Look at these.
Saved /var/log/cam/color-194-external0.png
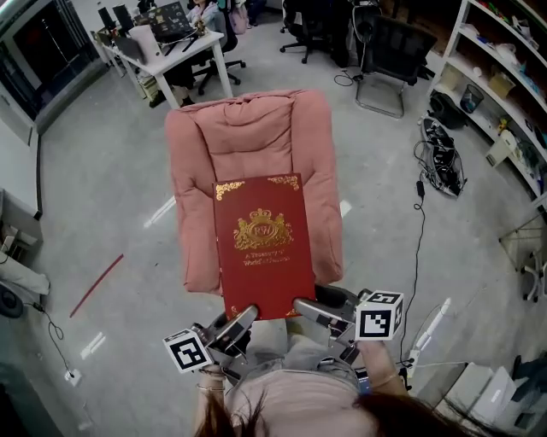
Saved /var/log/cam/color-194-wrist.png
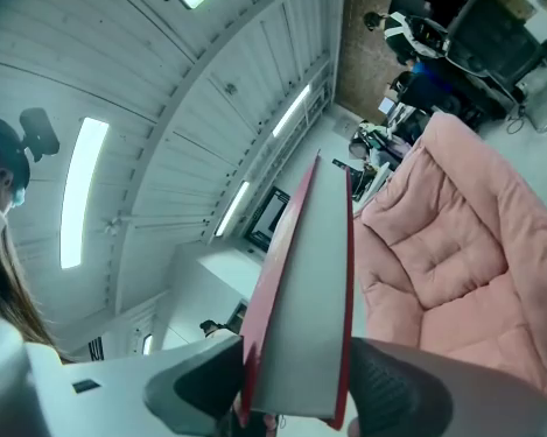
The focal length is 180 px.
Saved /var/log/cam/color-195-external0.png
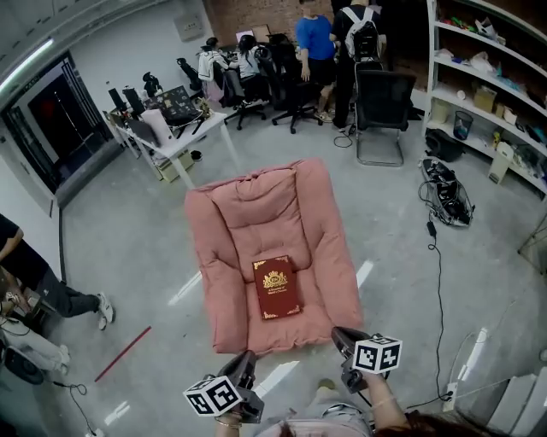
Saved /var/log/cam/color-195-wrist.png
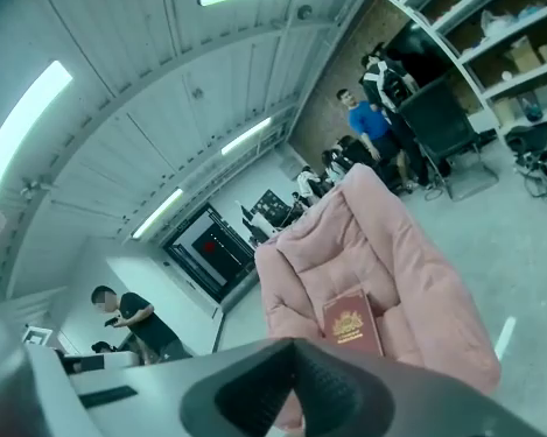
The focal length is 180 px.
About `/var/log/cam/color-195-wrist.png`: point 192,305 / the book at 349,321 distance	371.4 cm
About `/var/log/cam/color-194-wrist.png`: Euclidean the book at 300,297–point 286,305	0.9 cm
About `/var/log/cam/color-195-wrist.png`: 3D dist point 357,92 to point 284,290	352.4 cm
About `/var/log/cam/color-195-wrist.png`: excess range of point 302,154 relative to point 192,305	178.2 cm
